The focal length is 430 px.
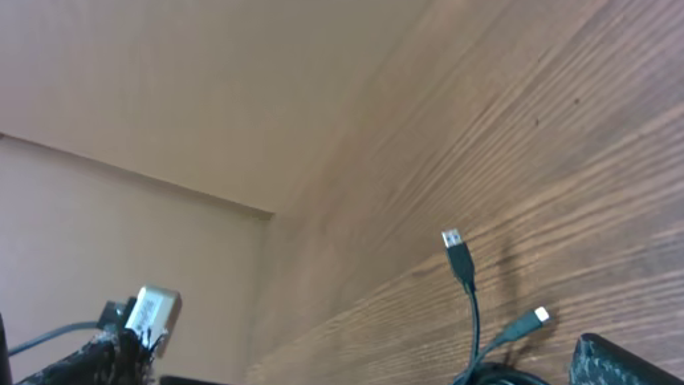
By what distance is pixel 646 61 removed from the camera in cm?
26.5

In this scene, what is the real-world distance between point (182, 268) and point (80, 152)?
341mm

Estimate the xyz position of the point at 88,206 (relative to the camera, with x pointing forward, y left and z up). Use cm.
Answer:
(101.1, 57.9, -3.2)

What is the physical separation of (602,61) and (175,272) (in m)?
0.974

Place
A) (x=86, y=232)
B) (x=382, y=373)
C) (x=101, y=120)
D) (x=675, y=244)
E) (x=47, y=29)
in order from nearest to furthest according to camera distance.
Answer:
(x=675, y=244), (x=382, y=373), (x=47, y=29), (x=101, y=120), (x=86, y=232)

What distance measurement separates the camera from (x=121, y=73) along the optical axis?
2.525 feet

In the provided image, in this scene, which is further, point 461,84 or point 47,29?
point 47,29

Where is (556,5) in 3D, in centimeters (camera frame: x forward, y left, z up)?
(35.7, -18.3, 15.9)

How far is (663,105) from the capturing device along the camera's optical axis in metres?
0.247

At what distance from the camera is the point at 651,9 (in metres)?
0.271

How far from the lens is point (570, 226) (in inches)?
11.24

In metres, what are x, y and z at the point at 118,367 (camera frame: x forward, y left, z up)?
(0.085, 0.043, -0.034)

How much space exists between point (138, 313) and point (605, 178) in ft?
1.052

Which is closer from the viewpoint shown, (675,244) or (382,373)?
(675,244)

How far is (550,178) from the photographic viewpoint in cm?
31.3

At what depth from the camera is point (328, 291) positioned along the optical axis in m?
0.658

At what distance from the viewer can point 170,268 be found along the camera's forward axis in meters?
1.030

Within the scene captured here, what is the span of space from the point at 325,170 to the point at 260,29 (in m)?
0.286

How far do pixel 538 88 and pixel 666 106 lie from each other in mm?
115

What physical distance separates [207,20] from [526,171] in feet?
1.759

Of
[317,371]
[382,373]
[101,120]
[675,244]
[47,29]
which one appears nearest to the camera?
[675,244]

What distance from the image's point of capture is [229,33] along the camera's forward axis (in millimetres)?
678

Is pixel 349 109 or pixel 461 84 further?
pixel 349 109
